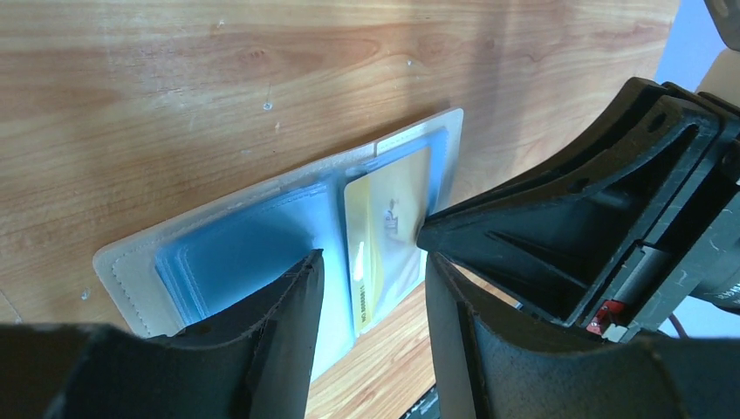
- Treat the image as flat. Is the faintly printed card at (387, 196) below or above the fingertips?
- above
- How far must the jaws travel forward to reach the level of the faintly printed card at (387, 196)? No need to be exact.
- 0.03 metres
